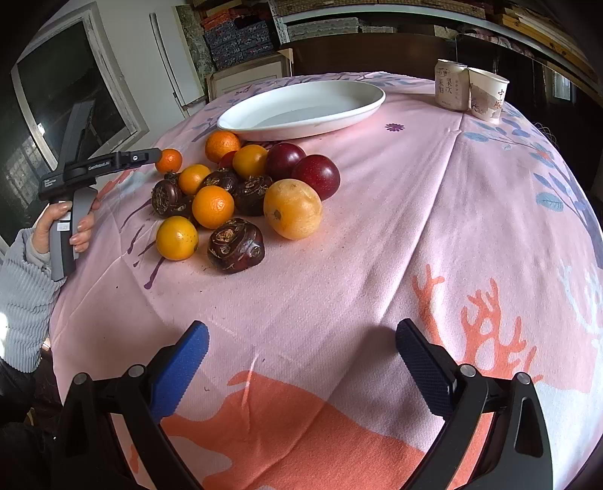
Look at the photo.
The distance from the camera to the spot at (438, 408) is 6.0 centimetres.
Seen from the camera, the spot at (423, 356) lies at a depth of 7.9 centimetres.
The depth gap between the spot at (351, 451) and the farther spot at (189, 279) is 8.7 centimetres.
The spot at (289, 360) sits 11.2 centimetres from the camera.
